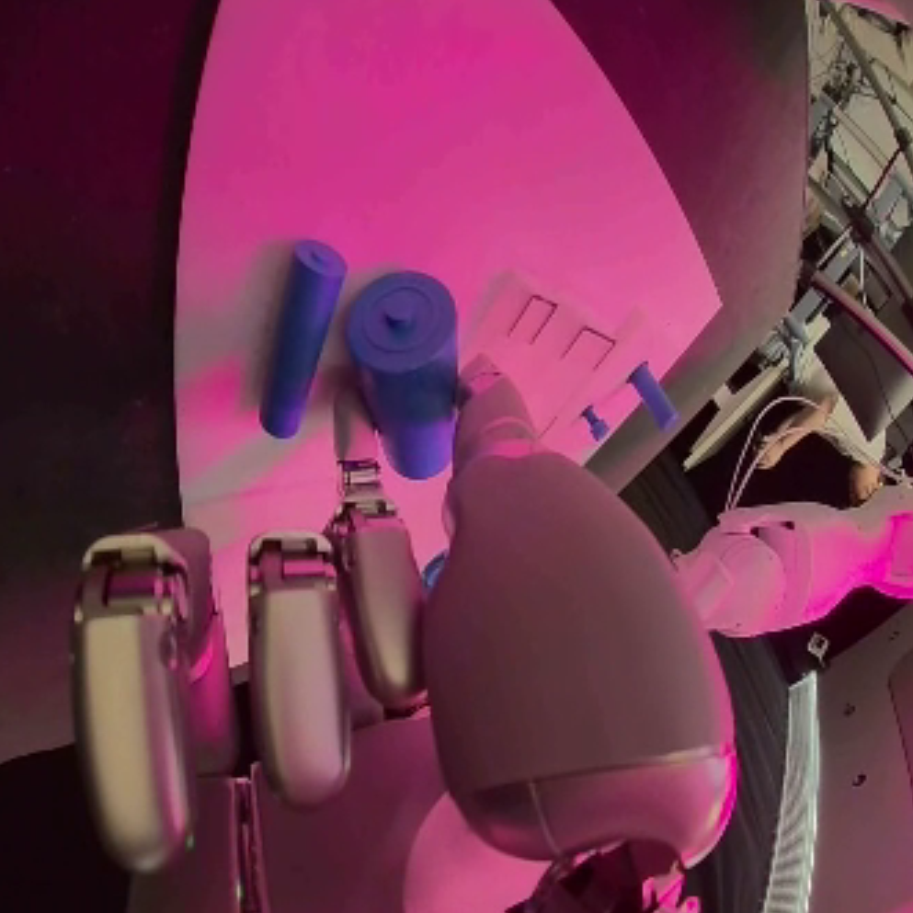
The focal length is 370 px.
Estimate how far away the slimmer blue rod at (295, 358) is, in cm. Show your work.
Actual span ≈ 5.1 cm
Opposite edges: (277, 437), (323, 244)
Apparent span = sqrt((323 - 277)^2 + (437 - 244)^2) = 198 px
Distance from the camera = focal length * actual span / apparent span = 370 * 5.1 / 198 = 9.5 cm
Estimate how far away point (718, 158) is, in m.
0.13
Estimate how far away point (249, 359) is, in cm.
10.3
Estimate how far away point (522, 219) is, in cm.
11.6
